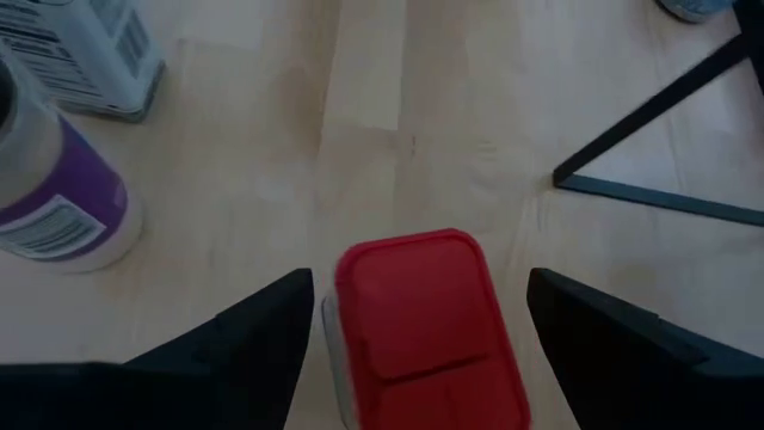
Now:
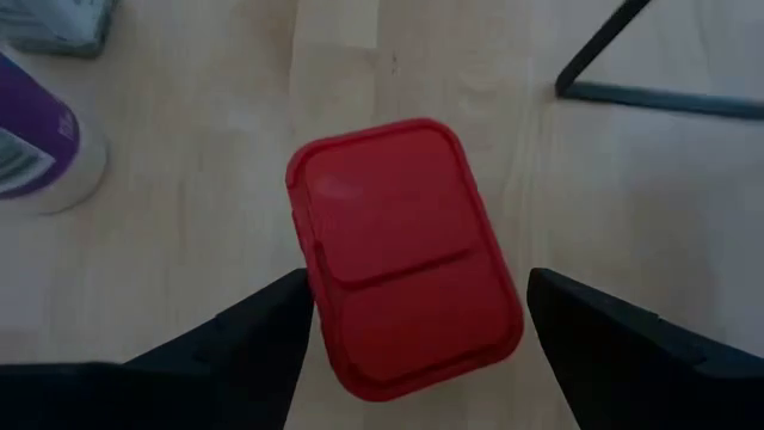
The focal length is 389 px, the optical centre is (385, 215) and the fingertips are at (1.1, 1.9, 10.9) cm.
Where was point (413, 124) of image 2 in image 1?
[444, 234]
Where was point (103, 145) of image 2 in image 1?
[140, 205]
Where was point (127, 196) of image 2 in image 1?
[160, 258]
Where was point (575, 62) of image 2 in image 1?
[575, 159]
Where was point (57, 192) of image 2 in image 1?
[99, 255]
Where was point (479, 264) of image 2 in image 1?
[495, 368]
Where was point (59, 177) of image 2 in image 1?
[105, 241]
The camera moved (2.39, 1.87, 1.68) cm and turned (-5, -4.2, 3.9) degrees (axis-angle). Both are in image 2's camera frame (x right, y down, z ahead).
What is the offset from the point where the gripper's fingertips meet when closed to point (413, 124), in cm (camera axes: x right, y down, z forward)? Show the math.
In image 1: (444, 234)
Lens distortion: small
With the camera's turn undone = (444, 234) rotated by (5, 4.2, -3.9) degrees = (474, 195)
Disparity in y = 195 − 124 = 71 px
Pixels from centre = 195 − 215 = -20 px
Depth = (focal length × move down − pixels from centre × move ahead) / disparity = (389 × 1.87 − (-20) × 1.68) / 71 = (727.43 − (-33.6)) / 71 = 761.03 / 71 = 10.7 cm
Right of the camera = (x − centre x) × depth / focal length = (413 − 385) × 10.7 / 389 = 0.8 cm
Down from the camera = (y − centre y) × depth / focal length = (124 − 215) × 10.7 / 389 = -2.5 cm
Offset = (right, down, depth) − fingertips = (0.8, -2.5, 10.7) − (1.1, 1.9, 10.9) = (-0.3, -4.4, -0.2) cm
Between the fingers? no
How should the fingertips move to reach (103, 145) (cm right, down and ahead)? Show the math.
In image 1: (140, 205)
Lens distortion: small
With the camera's turn undone = (140, 205) rotated by (5, 4.2, -3.9) degrees = (176, 187)
Disparity in x = 176 − 103 = 73 px
Pixels from centre = 176 − 385 = -209 px
Depth = (focal length × move right − pixels from centre × move ahead) / disparity = (389 × 2.39 − (-209) × 1.68) / 73 = (929.71 − (-351.12)) / 73 = 1280.83 / 73 = 17.5 cm
Right of the camera ≈ -12.9 cm
Down from the camera ≈ -3.2 cm
Offset = (right, down, depth) − fingertips = (-12.9, -3.2, 17.5) − (1.1, 1.9, 10.9) = (-14.0, -5.1, 6.6) cm
Between the fingers? no
